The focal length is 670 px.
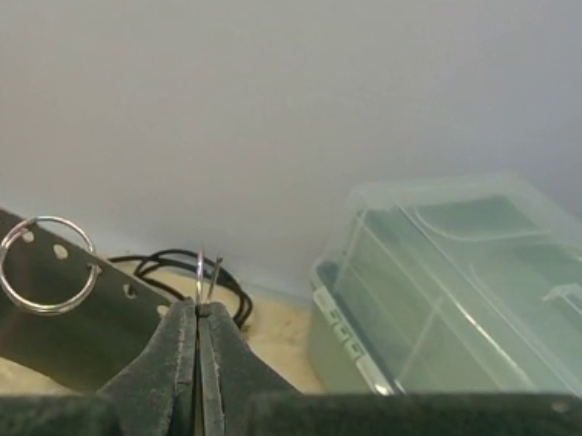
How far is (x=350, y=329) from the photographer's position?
0.586 metres

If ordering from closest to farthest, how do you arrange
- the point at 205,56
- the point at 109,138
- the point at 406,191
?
1. the point at 406,191
2. the point at 205,56
3. the point at 109,138

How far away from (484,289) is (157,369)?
0.437 m

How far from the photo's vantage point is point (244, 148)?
717mm

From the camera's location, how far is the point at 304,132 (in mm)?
698

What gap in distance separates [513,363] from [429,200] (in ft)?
0.611

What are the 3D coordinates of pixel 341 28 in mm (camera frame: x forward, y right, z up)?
(637, 47, 181)

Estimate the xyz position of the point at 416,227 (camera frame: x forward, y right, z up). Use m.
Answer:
(0.558, 0.100, -0.007)

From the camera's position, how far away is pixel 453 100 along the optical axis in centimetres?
66.0

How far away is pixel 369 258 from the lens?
1.898ft

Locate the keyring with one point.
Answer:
(3, 280)

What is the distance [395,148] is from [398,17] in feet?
0.437

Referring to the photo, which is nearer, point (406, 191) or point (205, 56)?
point (406, 191)

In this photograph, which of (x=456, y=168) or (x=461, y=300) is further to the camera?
(x=456, y=168)

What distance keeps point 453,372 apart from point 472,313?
4.3cm

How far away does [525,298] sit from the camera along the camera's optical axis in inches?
19.92

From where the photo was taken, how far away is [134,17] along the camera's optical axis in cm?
65.8

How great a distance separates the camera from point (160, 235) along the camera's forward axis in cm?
79.2
